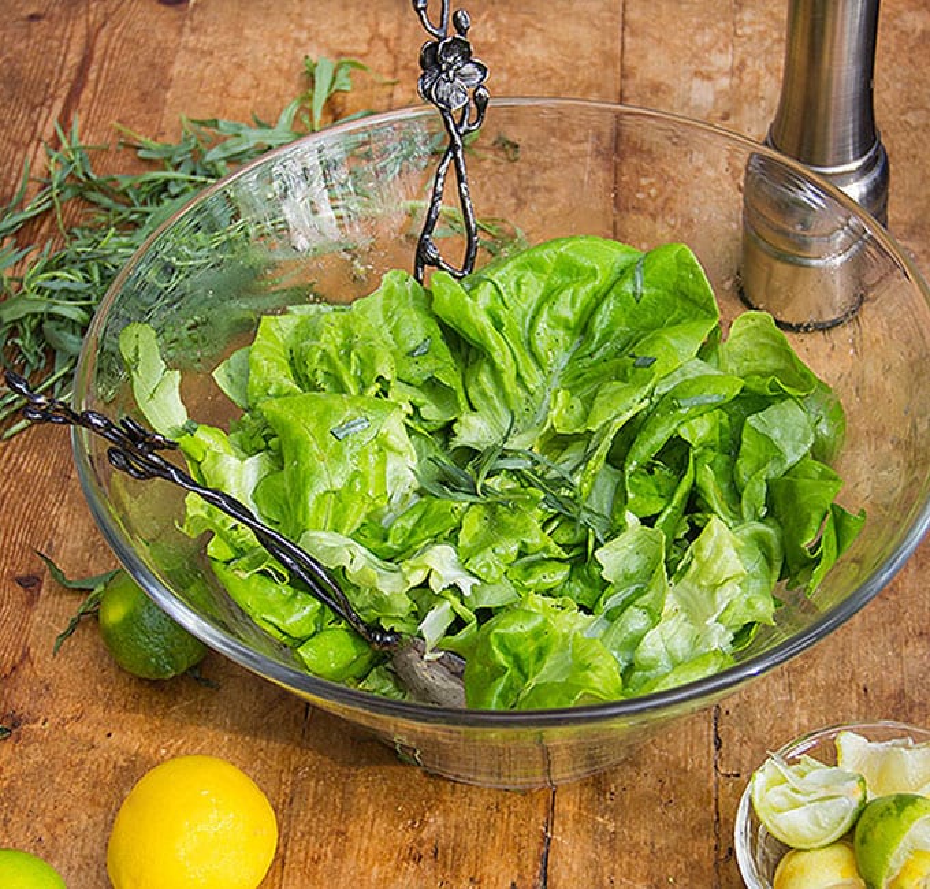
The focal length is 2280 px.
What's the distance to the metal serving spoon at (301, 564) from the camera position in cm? 81.7 cm
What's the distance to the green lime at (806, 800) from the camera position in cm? 82.7 cm
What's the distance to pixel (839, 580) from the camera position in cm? 83.3 cm
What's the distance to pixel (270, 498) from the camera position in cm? 85.7 cm
